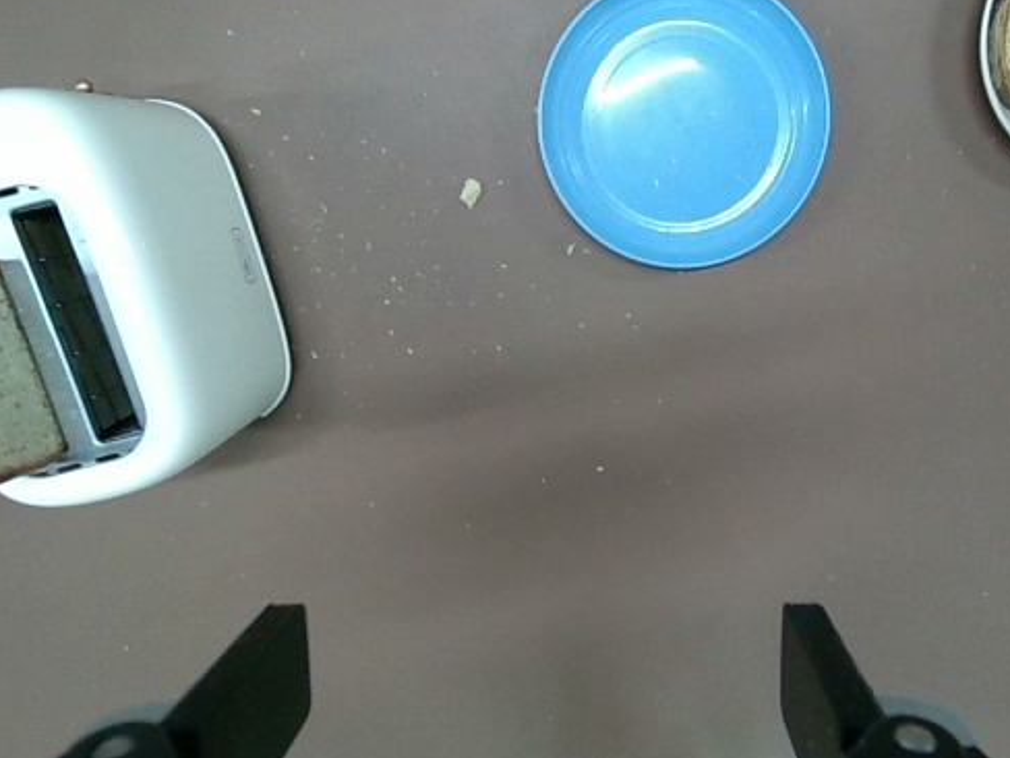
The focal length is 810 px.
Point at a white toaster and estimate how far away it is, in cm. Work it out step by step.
Position in the image: (102, 199)
Edge pixels: (43, 89), (163, 478)
Apparent size = √((163 − 43)² + (478 − 89)²) = 407 px
Actual size ≈ 21.2 cm
Distance = focal length × actual size ÷ apparent size = 810 × 21.2 ÷ 407 = 42.2 cm
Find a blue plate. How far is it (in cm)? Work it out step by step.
Position in the image: (686, 100)
Edge pixels: (539, 118), (828, 118)
Apparent size = 828 − 539 = 289 px
Actual size ≈ 19.8 cm
Distance = focal length × actual size ÷ apparent size = 810 × 19.8 ÷ 289 = 55.5 cm
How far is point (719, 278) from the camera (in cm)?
58.5
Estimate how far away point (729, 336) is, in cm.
59.3
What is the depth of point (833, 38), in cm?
55.8
